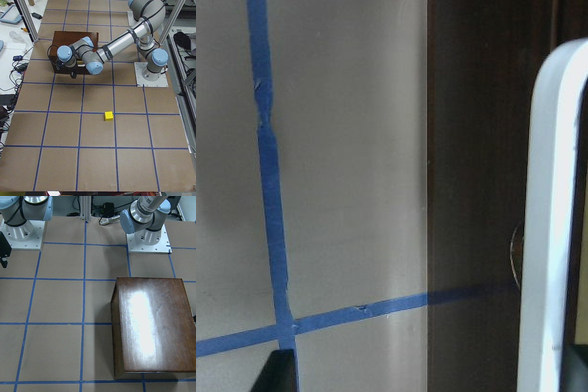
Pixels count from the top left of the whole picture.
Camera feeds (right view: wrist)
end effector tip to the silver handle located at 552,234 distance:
6.3 cm.
